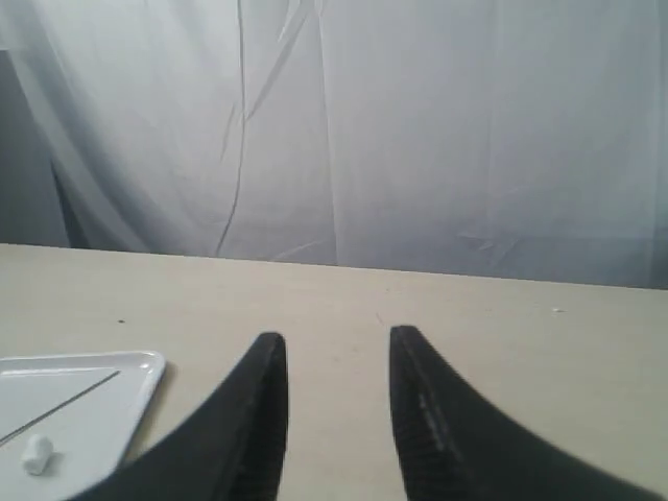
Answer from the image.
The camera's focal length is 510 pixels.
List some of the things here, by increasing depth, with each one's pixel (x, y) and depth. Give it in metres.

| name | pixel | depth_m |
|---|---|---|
| small white object | [39, 450] | 0.400 |
| white tray | [91, 434] | 0.429 |
| translucent plastic sheet | [502, 138] | 0.750 |

